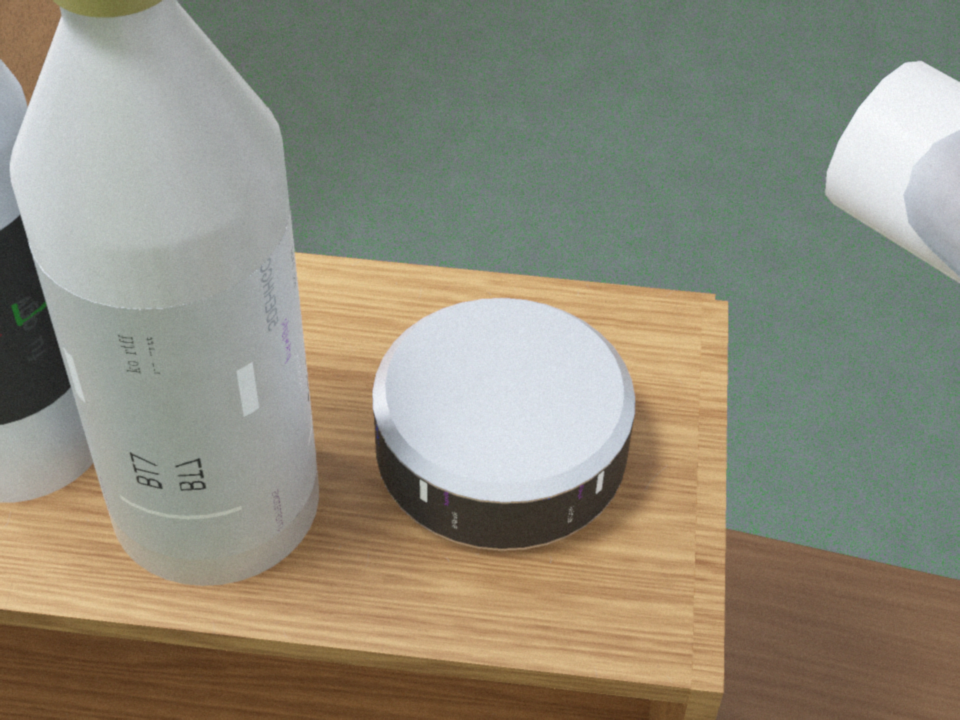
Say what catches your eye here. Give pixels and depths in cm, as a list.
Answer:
- can (502, 423): 46.9 cm

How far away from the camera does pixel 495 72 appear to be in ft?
8.02

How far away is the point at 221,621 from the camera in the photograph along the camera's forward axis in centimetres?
46.1

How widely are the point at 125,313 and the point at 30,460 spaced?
0.407ft

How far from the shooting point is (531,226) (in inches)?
87.02

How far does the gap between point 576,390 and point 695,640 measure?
87mm

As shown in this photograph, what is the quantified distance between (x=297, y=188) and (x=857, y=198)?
1.77m

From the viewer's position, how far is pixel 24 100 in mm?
408

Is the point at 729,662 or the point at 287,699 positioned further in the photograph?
the point at 729,662

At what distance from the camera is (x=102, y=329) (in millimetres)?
380

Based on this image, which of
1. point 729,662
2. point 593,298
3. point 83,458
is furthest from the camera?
point 729,662

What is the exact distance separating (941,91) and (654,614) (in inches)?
8.48

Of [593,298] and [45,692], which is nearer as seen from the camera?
[593,298]

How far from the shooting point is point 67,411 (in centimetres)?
47.3

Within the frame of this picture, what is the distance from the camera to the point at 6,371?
44.3 cm

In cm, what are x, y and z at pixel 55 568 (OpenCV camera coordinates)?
(-13.5, 6.6, 47.2)

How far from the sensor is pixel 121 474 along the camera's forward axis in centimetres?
43.3

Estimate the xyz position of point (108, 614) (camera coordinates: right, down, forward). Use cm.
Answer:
(-11.5, 7.9, 46.2)
